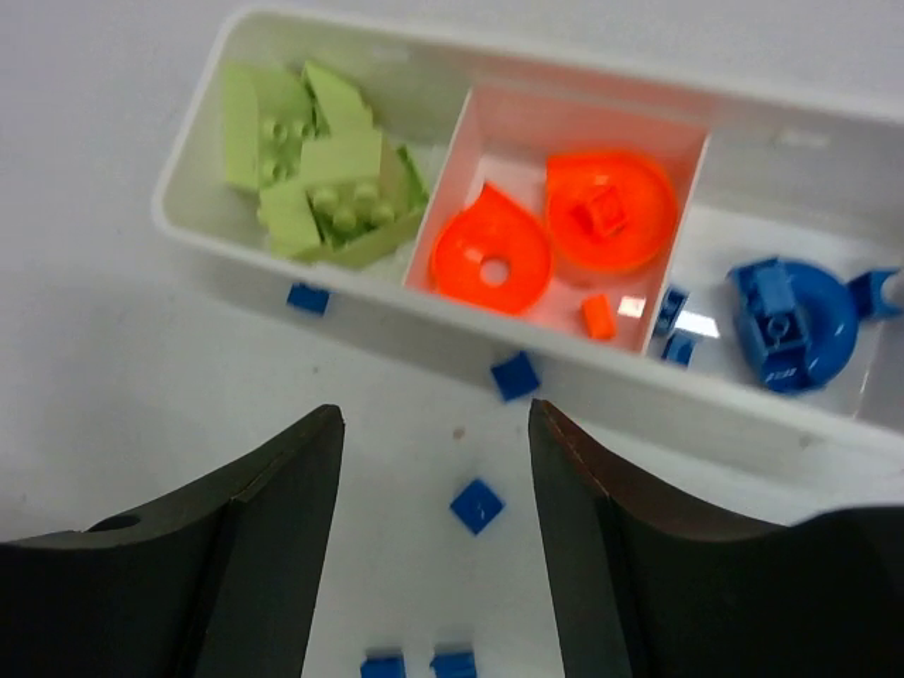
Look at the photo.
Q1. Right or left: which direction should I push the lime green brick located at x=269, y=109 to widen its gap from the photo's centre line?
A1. left

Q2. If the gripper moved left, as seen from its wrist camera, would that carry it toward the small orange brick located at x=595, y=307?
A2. no

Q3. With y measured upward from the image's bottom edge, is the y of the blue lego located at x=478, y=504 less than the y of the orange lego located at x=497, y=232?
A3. yes

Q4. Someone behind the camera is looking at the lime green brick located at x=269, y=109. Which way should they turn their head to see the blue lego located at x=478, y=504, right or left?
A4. right

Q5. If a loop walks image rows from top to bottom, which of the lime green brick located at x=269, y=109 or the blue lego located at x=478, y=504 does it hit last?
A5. the blue lego

